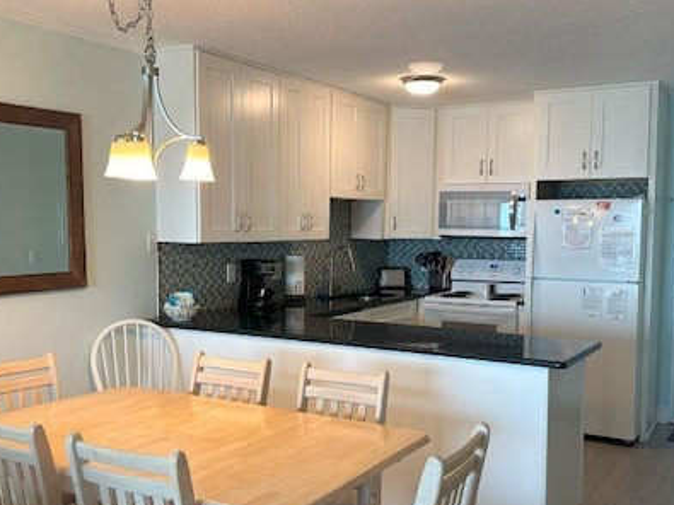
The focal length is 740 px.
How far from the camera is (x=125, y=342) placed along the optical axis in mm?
3838

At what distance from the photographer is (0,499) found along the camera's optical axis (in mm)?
2142

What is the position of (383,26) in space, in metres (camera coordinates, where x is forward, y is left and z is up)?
(3.43, -0.21, 1.04)

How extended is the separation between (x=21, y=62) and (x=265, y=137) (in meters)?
1.41

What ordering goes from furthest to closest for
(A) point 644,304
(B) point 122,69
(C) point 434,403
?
1. (A) point 644,304
2. (B) point 122,69
3. (C) point 434,403

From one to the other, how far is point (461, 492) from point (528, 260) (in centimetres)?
324

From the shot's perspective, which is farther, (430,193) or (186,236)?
(430,193)

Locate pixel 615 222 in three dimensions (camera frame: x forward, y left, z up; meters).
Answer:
(4.58, -1.74, 0.19)

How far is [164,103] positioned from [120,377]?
147 centimetres

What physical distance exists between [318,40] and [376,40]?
29cm

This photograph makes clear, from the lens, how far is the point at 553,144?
4851 millimetres

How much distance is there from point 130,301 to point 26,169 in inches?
35.1

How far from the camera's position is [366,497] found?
248 centimetres

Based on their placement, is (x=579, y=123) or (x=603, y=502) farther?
(x=579, y=123)

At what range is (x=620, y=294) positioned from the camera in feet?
15.0

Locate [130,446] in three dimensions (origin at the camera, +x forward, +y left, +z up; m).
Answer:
(2.31, 0.65, -0.61)

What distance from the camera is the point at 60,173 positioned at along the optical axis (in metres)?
3.58

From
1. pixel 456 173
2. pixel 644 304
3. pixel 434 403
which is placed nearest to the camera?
pixel 434 403

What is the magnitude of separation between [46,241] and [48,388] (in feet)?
2.71

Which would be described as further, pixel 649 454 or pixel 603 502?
pixel 649 454

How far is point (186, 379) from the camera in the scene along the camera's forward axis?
13.1 feet

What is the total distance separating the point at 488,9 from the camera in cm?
311

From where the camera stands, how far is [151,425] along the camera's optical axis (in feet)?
8.33
